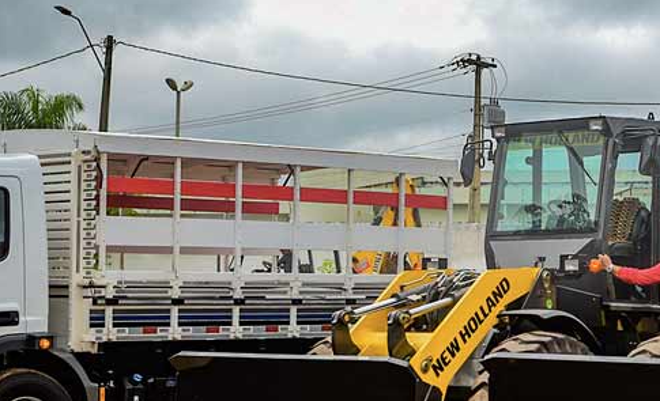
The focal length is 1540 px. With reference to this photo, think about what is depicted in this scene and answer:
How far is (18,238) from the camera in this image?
12.5m

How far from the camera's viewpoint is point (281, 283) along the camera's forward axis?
14.0 metres

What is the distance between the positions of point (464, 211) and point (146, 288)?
3854 cm

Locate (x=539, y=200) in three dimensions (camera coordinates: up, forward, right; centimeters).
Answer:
(0, 1285, 176)

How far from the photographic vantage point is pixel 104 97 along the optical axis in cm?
3741

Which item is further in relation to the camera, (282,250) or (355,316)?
(282,250)

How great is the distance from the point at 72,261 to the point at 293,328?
7.40 feet

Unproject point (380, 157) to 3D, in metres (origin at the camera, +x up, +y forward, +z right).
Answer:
(0.41, 14.57, 0.48)

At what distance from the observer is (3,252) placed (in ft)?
40.9

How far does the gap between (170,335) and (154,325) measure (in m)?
0.17

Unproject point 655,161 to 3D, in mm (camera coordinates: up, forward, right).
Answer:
(327, 12605, 2682)

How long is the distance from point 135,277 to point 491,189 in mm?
3090

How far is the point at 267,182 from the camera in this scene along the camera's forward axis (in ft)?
46.0

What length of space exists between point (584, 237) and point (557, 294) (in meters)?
0.52

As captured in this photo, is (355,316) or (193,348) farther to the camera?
(193,348)

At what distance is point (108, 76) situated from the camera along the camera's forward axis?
37.2 meters

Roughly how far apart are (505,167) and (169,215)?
9.51ft

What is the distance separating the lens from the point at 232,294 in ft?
44.8

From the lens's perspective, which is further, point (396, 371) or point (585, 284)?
point (585, 284)

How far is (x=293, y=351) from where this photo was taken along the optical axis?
14.2 m

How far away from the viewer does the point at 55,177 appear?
13.0 metres
